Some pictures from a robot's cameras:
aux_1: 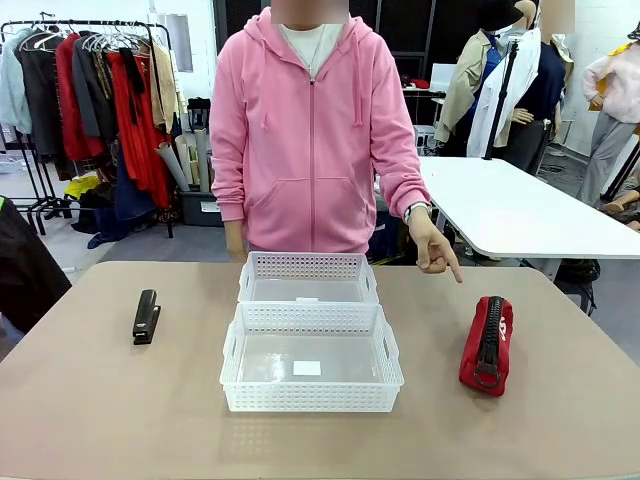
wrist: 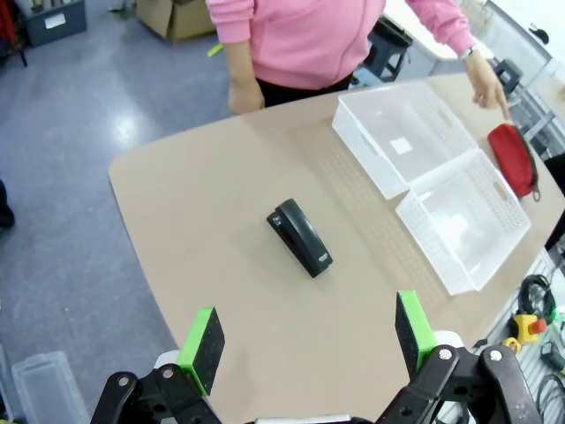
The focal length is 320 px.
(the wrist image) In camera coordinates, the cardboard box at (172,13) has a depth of 68.5 in.
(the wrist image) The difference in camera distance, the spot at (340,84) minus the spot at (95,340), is -8.3 in.
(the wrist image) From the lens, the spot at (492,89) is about 23.3 in away.
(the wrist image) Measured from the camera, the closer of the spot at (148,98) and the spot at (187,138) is the spot at (187,138).
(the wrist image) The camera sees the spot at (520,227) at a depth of 23.0 in.
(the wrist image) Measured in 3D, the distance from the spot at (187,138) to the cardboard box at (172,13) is 70.9 in.
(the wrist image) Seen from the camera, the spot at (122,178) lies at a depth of 18.6 in.
